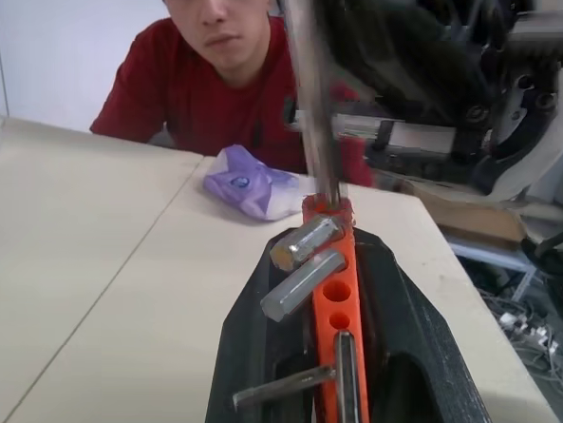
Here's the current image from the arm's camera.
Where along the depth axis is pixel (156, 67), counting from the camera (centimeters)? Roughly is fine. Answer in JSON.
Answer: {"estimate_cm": 70}
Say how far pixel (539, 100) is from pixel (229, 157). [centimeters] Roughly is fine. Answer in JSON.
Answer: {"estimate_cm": 44}
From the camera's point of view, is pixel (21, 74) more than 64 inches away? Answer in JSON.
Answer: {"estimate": false}
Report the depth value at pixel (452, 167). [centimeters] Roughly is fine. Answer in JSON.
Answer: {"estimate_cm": 12}
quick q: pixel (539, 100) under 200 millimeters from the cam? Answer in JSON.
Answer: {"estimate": true}
